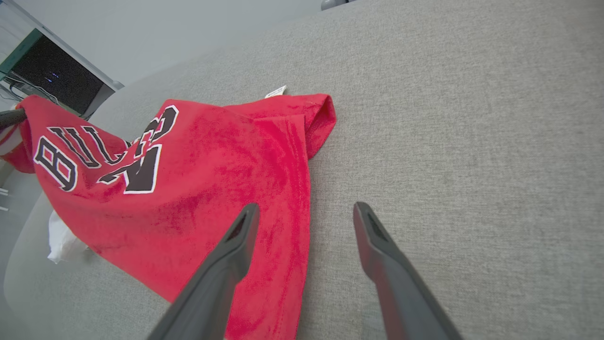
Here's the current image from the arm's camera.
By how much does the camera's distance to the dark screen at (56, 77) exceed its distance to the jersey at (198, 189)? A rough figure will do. ~113 cm
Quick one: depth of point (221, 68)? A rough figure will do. ~34 cm
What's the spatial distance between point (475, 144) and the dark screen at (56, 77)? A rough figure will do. ~201 cm
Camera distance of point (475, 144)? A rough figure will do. ~14 cm
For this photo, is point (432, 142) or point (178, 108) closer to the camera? point (432, 142)
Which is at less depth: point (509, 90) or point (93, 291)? point (509, 90)
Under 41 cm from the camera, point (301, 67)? yes
